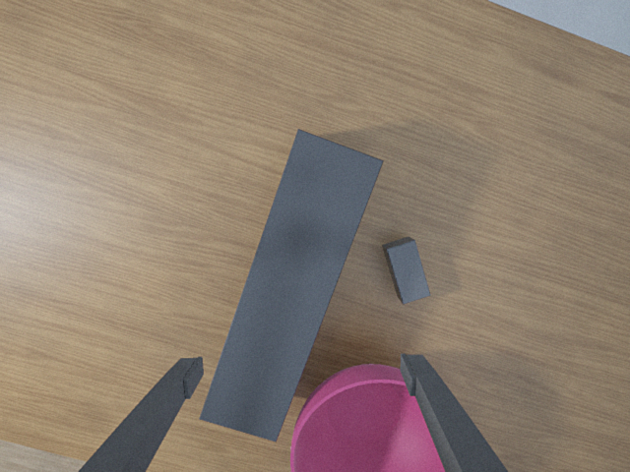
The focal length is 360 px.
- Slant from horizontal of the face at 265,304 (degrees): 0
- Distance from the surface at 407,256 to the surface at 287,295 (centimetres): 11.5
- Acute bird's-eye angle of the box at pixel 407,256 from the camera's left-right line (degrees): 72
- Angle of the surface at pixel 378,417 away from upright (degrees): 90
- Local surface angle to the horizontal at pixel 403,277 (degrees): 0
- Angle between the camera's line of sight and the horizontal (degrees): 80
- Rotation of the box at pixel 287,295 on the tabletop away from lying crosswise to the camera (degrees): 70
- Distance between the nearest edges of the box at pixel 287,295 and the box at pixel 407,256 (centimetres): 3.9
